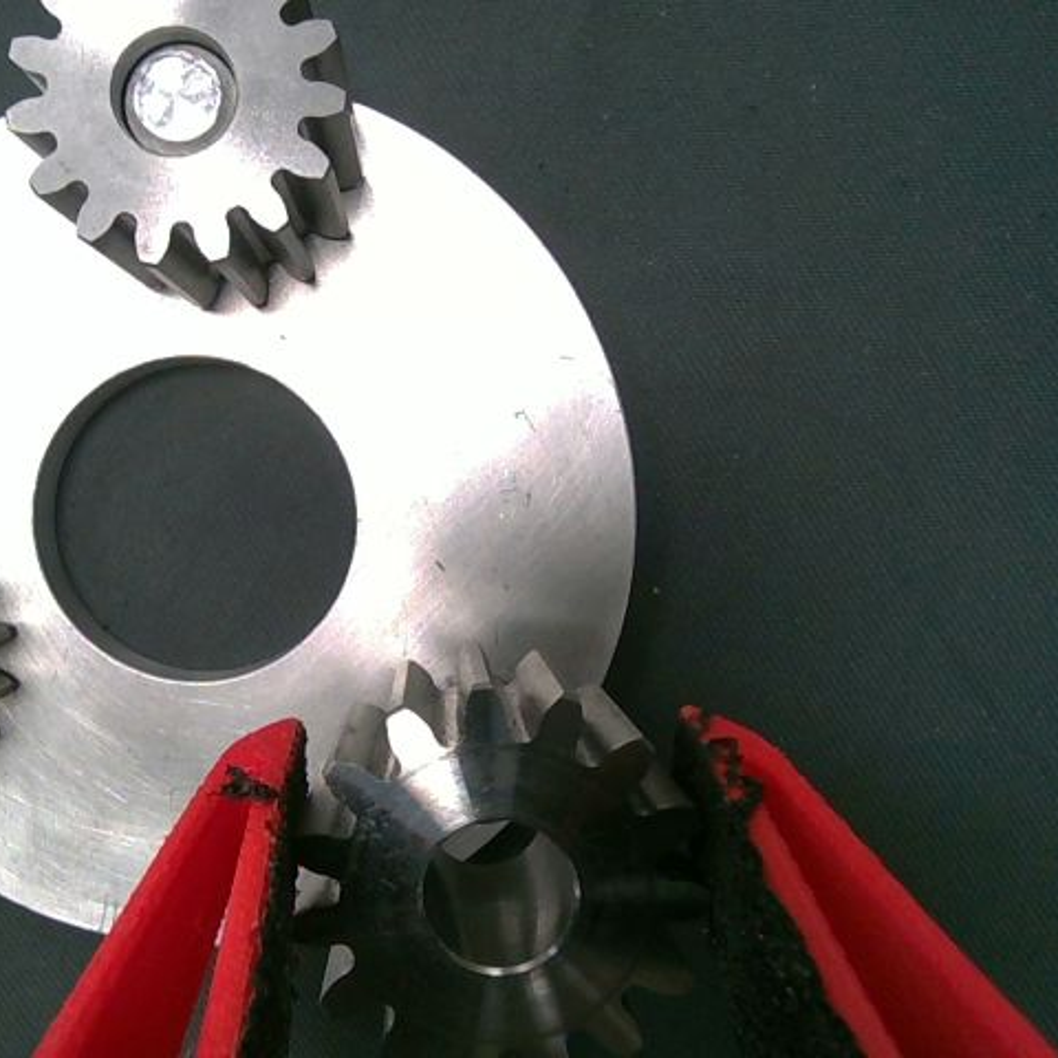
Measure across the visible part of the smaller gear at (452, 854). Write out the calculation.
Physical size ~ 3.8 cm
Edges: (303, 854), (677, 854)
Size in pixels = 677 - 303 = 374 px
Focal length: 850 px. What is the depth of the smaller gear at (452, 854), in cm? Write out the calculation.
Depth = focal length * physical size / size in pixels = 850 * 3.8 / 374 = 8.6 cm
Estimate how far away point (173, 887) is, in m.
0.070
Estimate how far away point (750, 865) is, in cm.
7.5
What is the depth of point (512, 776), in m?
0.082
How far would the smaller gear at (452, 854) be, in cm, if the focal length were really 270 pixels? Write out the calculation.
Depth = focal length * physical size / size in pixels = 270 * 3.8 / 374 = 2.7 cm
